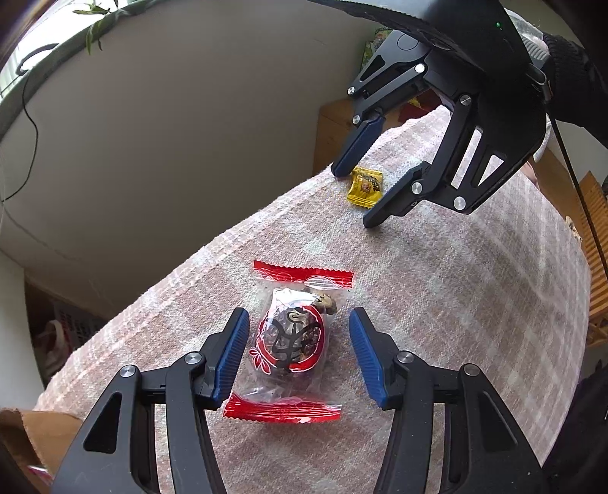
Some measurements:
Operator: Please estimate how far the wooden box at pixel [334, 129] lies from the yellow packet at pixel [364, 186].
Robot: 63.6 cm
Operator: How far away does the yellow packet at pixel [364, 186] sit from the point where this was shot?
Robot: 16.7 cm
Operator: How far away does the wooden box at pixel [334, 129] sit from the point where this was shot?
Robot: 68.9 cm
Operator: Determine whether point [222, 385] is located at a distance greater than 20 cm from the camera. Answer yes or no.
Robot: no
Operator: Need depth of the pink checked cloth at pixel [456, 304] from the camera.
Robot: 13.6 cm
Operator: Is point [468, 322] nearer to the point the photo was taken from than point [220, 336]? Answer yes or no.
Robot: no
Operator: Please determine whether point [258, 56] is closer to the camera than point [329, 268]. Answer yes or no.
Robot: no
